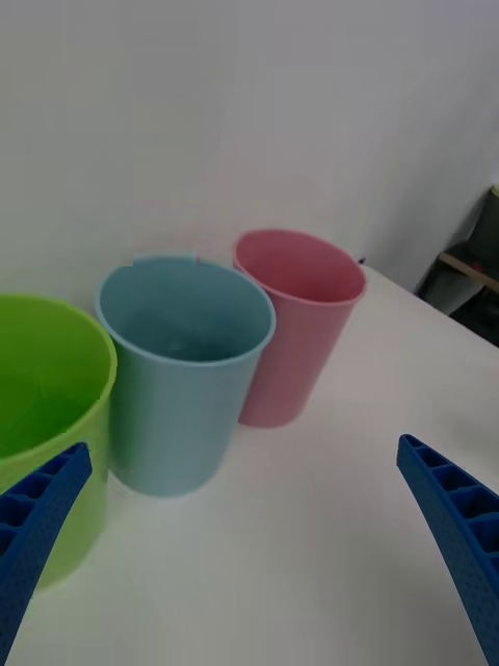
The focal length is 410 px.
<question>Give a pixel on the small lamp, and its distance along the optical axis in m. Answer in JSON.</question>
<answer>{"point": null, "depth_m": null}</answer>
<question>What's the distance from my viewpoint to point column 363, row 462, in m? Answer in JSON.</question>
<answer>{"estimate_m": 0.55}</answer>
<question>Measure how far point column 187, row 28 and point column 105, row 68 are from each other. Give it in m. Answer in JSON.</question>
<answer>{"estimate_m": 0.10}</answer>
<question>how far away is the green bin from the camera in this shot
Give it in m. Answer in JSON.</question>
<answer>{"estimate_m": 0.35}</answer>
